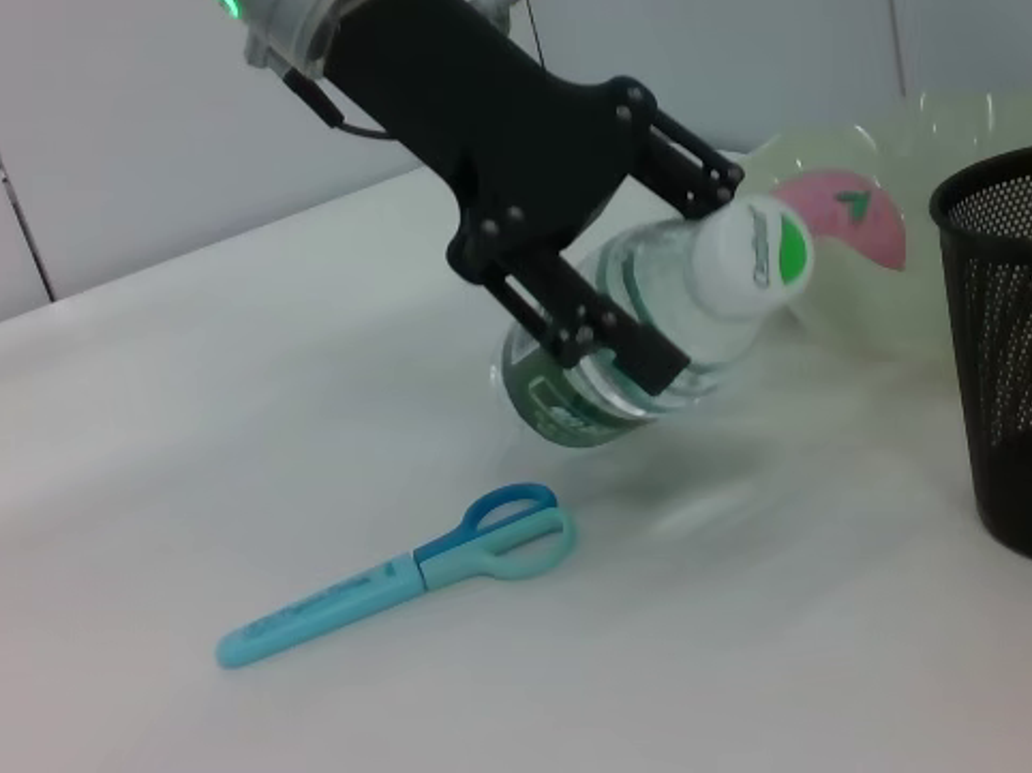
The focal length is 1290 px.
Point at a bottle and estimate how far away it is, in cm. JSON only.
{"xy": [705, 281], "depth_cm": 38.7}
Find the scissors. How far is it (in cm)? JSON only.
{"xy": [474, 549], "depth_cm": 44.4}
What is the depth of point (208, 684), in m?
0.420
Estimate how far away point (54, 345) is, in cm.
78.4
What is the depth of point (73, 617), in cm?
47.9
